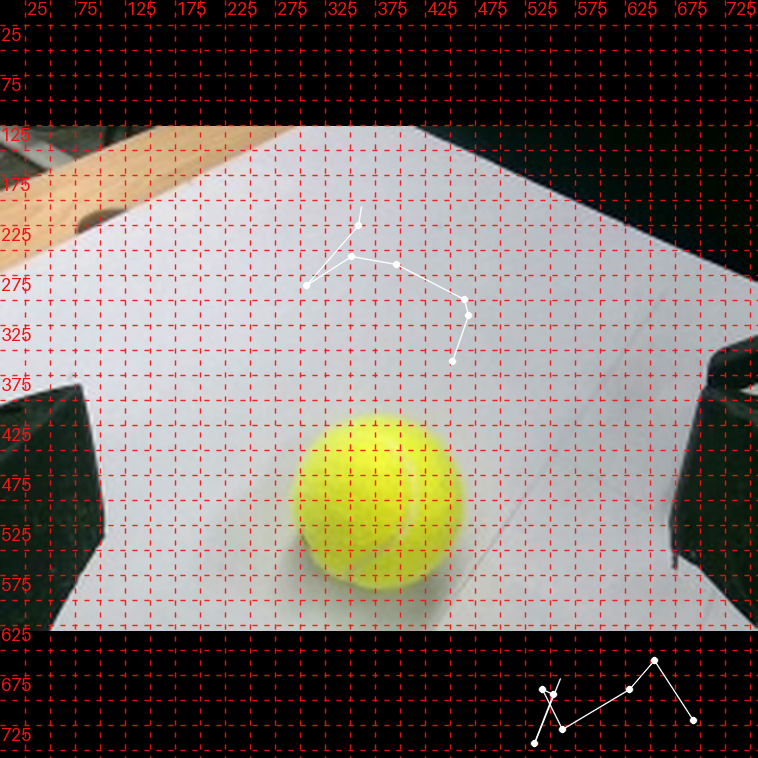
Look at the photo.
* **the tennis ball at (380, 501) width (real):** 6.4 cm
